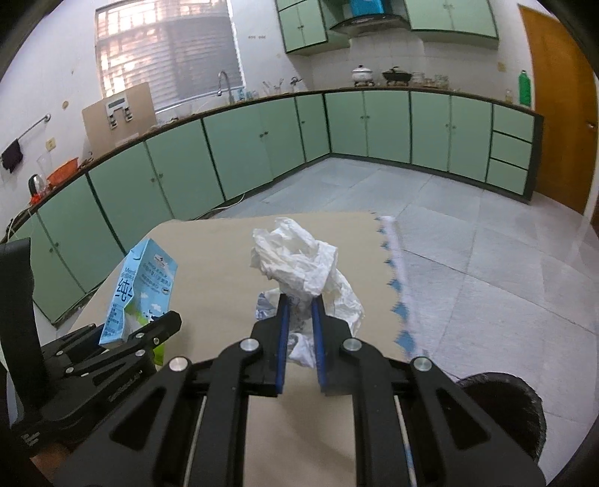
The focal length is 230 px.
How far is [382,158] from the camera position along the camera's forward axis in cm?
200.6

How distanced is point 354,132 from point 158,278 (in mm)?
2288

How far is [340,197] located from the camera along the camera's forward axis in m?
1.579

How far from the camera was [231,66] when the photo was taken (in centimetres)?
169.5

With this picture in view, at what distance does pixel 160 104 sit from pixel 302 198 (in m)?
1.506

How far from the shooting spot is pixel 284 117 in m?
1.790

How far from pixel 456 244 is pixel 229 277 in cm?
113.4

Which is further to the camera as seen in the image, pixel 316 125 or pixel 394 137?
pixel 316 125

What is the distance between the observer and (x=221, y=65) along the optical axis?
1617 millimetres

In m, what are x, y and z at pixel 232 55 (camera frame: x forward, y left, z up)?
(1.633, 0.687, 1.900)

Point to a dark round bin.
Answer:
(505, 405)

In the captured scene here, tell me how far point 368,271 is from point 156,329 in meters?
0.240

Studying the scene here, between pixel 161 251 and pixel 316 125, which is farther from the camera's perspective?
pixel 316 125

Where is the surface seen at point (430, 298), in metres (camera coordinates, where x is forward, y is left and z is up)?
(0.788, -0.515, -0.213)

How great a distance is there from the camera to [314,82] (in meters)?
2.451

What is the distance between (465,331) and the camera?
24.73 inches

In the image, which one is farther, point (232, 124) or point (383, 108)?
point (383, 108)

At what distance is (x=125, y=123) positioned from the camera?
1.065 metres

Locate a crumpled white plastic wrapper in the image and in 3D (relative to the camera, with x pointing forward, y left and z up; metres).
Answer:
(300, 262), at (0.118, 0.000, -0.009)
